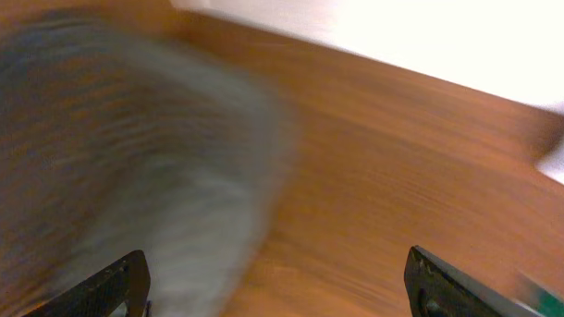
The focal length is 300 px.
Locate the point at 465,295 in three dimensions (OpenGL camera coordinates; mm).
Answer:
(42, -31, -68)

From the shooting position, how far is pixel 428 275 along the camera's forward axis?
0.267ft

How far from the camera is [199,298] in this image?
0.43 metres

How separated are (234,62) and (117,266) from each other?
0.57m

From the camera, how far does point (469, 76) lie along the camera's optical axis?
54.2 centimetres

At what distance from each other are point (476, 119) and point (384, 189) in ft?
0.69

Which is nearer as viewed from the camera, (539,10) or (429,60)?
(539,10)

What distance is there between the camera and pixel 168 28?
0.65 metres

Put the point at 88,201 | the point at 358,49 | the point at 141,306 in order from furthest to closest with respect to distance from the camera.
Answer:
1. the point at 358,49
2. the point at 88,201
3. the point at 141,306

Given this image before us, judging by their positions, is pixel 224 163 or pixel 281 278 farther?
pixel 224 163

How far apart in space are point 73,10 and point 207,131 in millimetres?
294

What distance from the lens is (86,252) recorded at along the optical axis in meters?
0.46

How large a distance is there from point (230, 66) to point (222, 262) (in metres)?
0.37

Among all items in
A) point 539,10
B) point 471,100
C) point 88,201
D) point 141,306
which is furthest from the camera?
point 471,100

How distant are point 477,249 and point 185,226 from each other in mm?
437

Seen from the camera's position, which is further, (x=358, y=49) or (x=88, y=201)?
(x=358, y=49)

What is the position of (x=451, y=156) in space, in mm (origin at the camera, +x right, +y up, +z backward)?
(278, 3, -492)

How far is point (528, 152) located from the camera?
486mm

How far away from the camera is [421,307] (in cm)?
8.5

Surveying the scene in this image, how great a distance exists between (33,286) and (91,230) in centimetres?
9.9

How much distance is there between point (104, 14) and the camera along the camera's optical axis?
53.6 centimetres

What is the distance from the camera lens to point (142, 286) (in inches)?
3.57

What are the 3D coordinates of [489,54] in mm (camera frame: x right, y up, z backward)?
(341, 170, -492)
